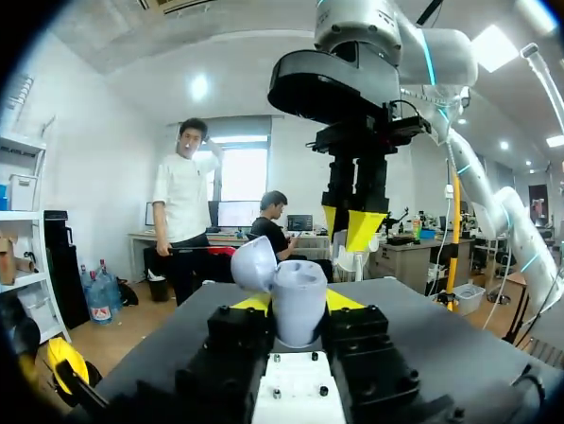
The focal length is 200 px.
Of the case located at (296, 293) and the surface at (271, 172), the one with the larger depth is the surface at (271, 172).
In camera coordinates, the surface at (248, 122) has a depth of 289.5cm.
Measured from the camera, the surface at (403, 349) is 23.5cm away.
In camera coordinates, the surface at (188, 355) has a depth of 24.7cm.
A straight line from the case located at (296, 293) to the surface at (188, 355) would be 31.6cm long.
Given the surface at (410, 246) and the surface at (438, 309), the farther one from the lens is the surface at (410, 246).
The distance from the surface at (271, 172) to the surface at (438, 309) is 274.7cm.
